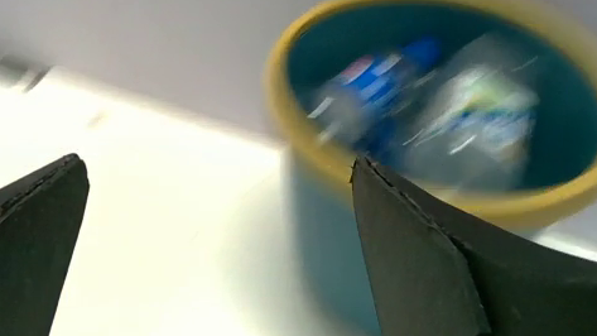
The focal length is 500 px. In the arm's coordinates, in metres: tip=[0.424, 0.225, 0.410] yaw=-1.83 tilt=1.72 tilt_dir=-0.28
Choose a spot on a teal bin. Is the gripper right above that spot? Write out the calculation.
Teal bin: at (586, 130)
Going straight down, the gripper lands: below the picture
Gap right in the picture ≈ 0.239 m
Gap up in the picture ≈ 0.148 m
Picture right, in the arm's axes = (cos(yaw), sin(yaw)) = (cos(-1.83), sin(-1.83)) = (-0.256, -0.967)
Picture up, in the arm's axes = (-sin(yaw), cos(yaw)) = (0.967, -0.256)
Move = gap right · picture right + gap up · picture up = 0.239 · (-0.256, -0.967) + 0.148 · (0.967, -0.256) = (0.082, -0.269) m
New position = tip + move = (0.424, 0.225) + (0.082, -0.269) = (0.506, -0.044) m
Distance to move = √(0.082² + (-0.269)²) = 0.281 m
Lined up (within 0.02 m)? 0.281 ≥ 0.02, so no
